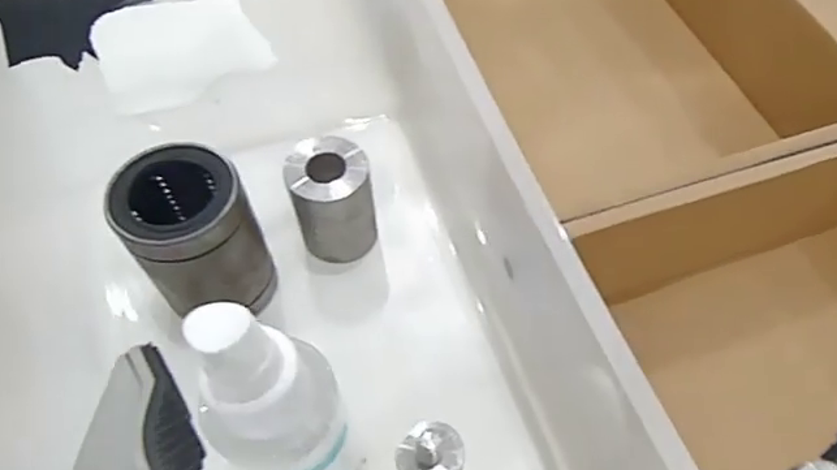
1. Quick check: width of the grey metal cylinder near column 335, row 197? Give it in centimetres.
Around 3.5 centimetres across.
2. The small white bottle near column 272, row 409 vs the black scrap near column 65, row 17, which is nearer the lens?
That would be the small white bottle.
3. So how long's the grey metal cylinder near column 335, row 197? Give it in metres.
It's about 0.061 metres long.
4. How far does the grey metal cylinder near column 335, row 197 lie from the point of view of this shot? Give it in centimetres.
Somewhere near 27.2 centimetres.
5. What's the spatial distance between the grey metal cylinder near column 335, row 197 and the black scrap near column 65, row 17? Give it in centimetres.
Close to 13.3 centimetres.
